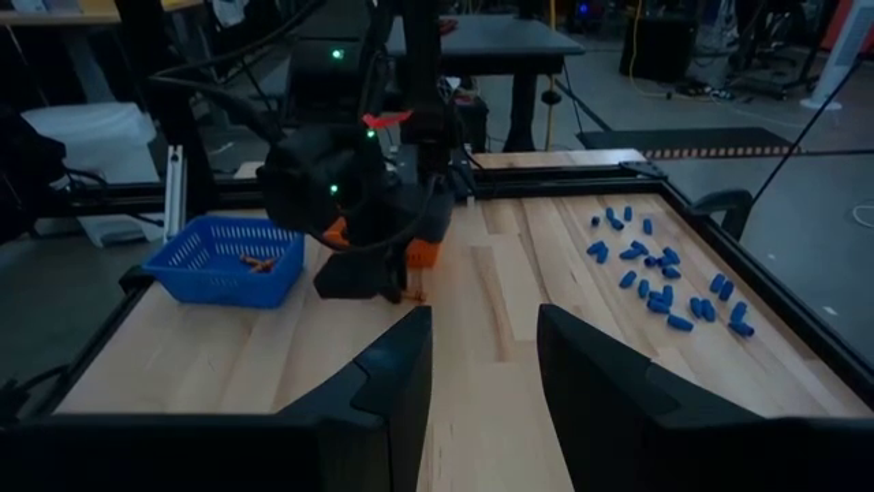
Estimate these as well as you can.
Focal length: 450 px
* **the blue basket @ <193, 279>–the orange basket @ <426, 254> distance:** 26 cm
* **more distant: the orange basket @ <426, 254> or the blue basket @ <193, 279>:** the orange basket
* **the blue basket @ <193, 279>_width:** 16 cm
